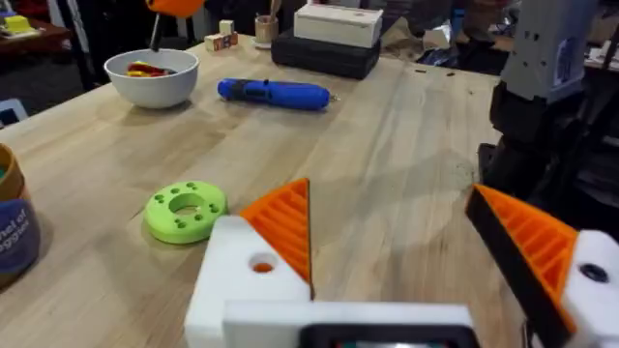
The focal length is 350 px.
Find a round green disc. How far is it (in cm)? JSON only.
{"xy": [186, 207], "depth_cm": 41.5}
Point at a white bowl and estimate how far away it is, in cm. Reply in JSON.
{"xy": [160, 92], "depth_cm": 57.1}
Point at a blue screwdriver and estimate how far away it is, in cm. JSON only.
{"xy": [286, 95], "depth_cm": 62.9}
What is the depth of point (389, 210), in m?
0.436
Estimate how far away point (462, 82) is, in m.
0.821
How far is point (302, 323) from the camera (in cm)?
10.0
